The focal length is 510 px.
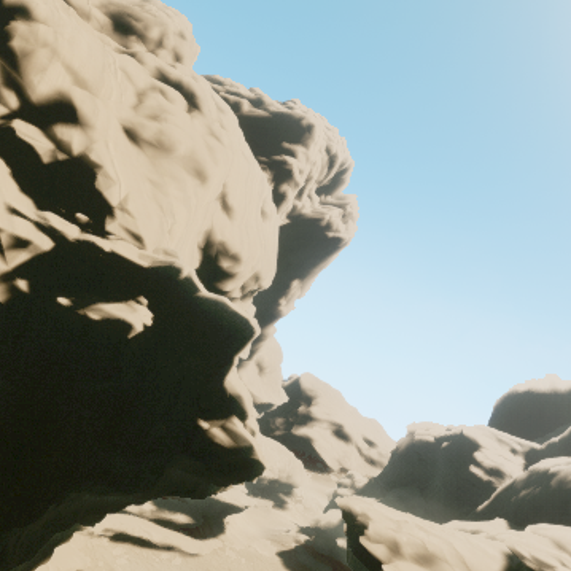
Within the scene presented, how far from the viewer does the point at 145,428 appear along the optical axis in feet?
56.0

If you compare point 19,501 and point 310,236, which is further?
point 310,236

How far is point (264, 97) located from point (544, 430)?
59.5 metres

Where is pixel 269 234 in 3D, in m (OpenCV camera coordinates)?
(-0.86, -3.51, 35.18)

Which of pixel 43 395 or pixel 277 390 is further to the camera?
pixel 277 390

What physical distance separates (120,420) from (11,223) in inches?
281

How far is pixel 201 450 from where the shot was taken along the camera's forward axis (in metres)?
17.5

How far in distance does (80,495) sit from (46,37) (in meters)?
19.5

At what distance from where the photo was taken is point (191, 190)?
2504cm

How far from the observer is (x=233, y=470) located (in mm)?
18166

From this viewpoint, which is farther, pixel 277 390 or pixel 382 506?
pixel 277 390

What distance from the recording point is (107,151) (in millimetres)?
22875

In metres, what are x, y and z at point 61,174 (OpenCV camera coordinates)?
(-8.56, -4.37, 21.24)

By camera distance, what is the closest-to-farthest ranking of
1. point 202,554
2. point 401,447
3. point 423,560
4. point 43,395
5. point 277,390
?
point 43,395 → point 423,560 → point 202,554 → point 401,447 → point 277,390

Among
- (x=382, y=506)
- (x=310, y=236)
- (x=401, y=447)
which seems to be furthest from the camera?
(x=401, y=447)

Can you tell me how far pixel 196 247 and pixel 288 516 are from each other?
187 ft

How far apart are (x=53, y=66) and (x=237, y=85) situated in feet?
107

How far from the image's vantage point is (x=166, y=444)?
679 inches

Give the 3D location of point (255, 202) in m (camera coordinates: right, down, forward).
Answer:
(-1.73, -5.38, 33.45)

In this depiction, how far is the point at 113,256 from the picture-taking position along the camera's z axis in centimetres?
1872

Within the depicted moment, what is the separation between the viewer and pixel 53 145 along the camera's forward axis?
21820 millimetres

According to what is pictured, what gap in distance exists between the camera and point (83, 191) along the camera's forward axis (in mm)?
20989

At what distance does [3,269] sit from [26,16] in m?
14.8
